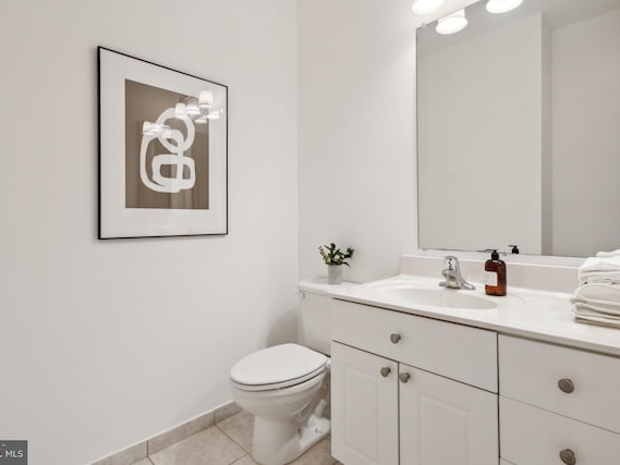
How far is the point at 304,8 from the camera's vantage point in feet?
7.27

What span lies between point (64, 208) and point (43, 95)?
447mm

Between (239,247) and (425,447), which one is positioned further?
(239,247)

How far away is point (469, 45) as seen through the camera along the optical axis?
5.03 ft

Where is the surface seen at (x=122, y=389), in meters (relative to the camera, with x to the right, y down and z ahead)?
(-0.86, 0.72, 1.51)

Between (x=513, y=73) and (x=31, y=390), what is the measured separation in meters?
2.29

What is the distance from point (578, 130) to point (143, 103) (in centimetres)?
178

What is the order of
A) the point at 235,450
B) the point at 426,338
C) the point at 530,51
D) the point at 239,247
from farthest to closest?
the point at 239,247, the point at 235,450, the point at 530,51, the point at 426,338

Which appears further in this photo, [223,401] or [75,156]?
[223,401]

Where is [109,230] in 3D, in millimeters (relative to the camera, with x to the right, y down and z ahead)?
(-878, -10, 1447)

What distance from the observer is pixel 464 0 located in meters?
1.55

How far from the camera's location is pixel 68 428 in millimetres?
1355

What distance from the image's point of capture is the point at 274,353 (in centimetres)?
169

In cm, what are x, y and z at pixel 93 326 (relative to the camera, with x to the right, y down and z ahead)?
(-93, 40, 142)

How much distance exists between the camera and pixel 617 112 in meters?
1.19

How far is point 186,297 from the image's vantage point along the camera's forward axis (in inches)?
68.1

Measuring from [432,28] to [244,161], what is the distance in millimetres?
1173

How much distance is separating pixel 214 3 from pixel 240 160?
85 cm

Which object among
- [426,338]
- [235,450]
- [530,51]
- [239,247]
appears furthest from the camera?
[239,247]

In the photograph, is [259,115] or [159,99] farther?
[259,115]

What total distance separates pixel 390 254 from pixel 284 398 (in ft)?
2.89

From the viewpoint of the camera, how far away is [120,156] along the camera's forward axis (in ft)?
4.82

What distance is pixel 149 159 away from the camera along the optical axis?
1.56 m
